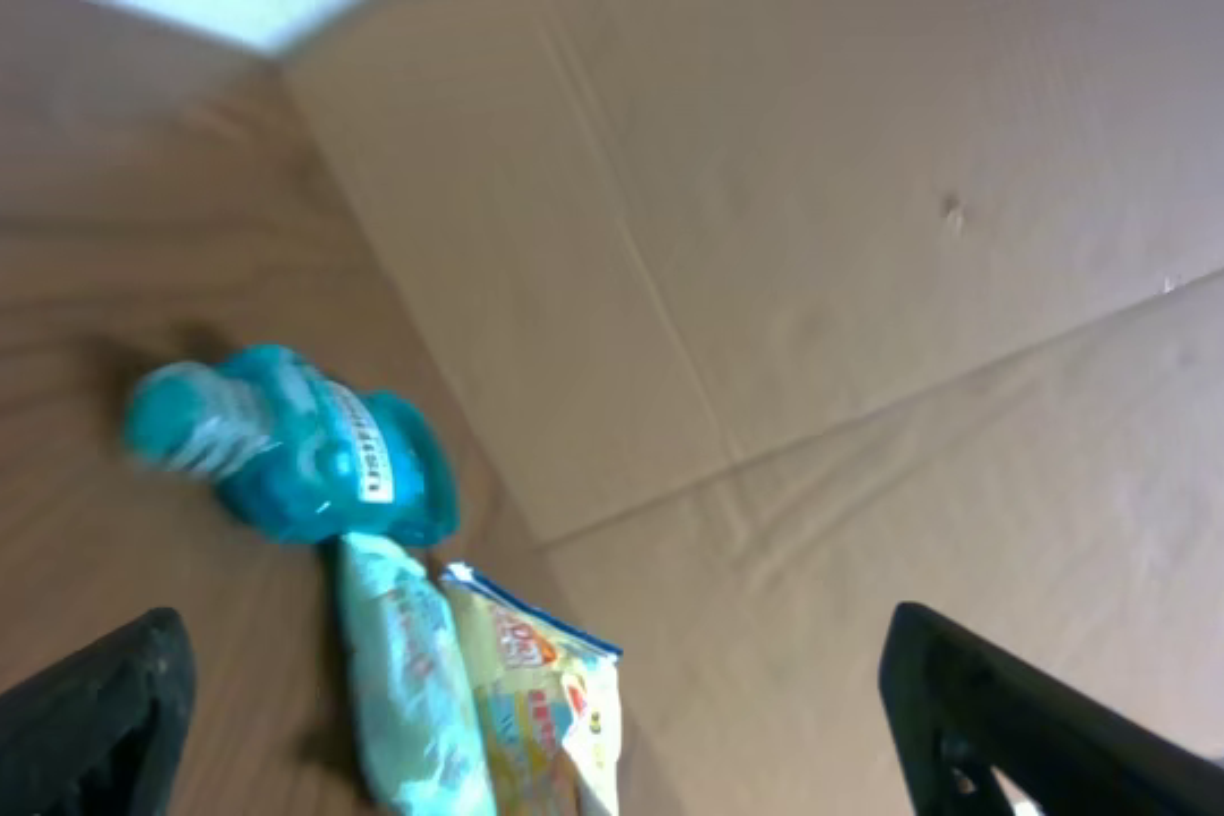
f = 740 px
[request] Rotate this image 180 degrees: would the glossy teal plastic packet at (420, 735) then appear higher than the bottle at (318, 454)?
[reply] Yes.
[request] A crop window starts centred on the image; to move it farther from the bottle at (318, 454), should it slide left or right?
[reply] Right.
[request] Suppose someone pokes the glossy teal plastic packet at (420, 735) so it slides right in the picture; does it go away from the centre or toward the centre of the frame?
[reply] Toward the centre.
